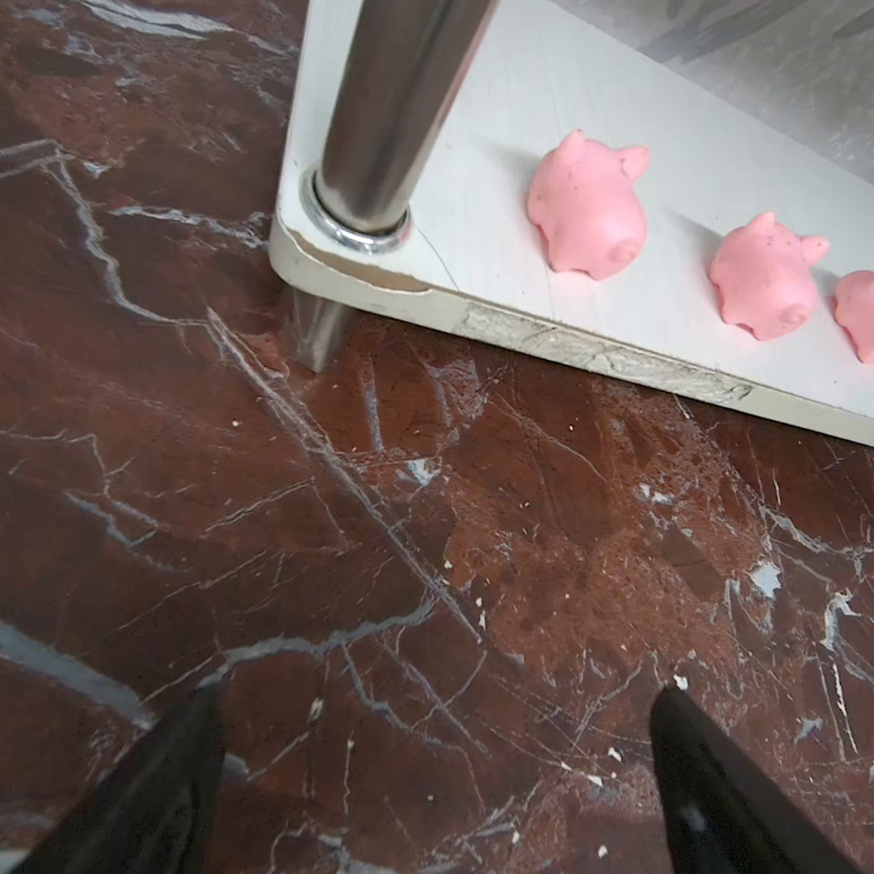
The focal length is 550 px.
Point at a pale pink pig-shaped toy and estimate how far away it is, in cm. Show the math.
Pixel: (582, 203)
Edge pixels: (529, 193), (643, 216)
Size in the image = √((643 − 529)² + (216 − 193)²) = 116 px
True size ≈ 3.6 cm
Depth = focal length × true size ÷ size in the image = 550 × 3.6 ÷ 116 = 17.1 cm
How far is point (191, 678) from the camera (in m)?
0.142
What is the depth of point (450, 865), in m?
0.148
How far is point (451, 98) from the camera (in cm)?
11.7
